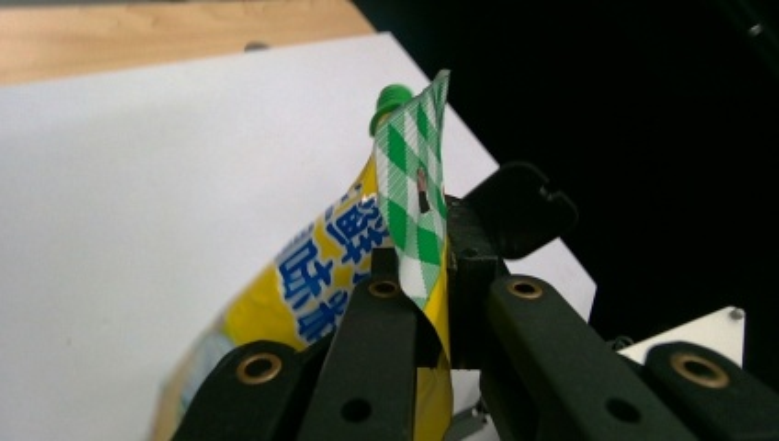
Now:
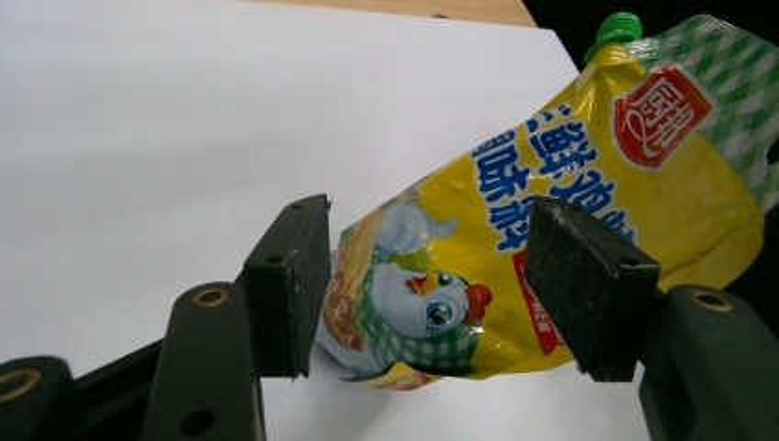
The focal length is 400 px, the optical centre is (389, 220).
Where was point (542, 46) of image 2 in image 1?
[376, 55]
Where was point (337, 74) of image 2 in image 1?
[106, 154]
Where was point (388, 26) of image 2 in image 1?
[177, 78]
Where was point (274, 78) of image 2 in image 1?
[9, 183]
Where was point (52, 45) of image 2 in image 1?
out of view
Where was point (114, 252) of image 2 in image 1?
out of view
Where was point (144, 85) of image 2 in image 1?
out of view
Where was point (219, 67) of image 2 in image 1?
out of view
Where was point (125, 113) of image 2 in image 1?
out of view
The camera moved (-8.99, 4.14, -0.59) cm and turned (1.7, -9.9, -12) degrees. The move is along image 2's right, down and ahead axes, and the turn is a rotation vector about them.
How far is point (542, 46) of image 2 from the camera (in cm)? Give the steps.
In image 1: (376, 55)
Lens distortion: small
Corrected for the turn = (376, 55) rotated by (-1.7, 9.9, 12) degrees = (478, 74)
Parallax in x = 478 - 542 = -64 px
Pixels from centre = 478 - 389 = 89 px
Depth = (focal length * move right - pixels from centre * move ahead) / parallax = (400 * (-8.99) - 89 * (-0.59)) / (-64) = (-3596 - (-52.51)) / (-64) = -3543.49 / (-64) = 55.4 cm
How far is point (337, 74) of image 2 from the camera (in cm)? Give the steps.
In image 1: (106, 154)
Lens distortion: small
Corrected for the turn = (106, 154) rotated by (-1.7, 9.9, 12) degrees = (216, 127)
Parallax in x = 216 - 337 = -121 px
Pixels from centre = 216 - 389 = -173 px
Depth = (focal length * move right - pixels from centre * move ahead) / parallax = (400 * (-8.99) - (-173) * (-0.59)) / (-121) = (-3596 - 102.07) / (-121) = -3698.07 / (-121) = 30.6 cm
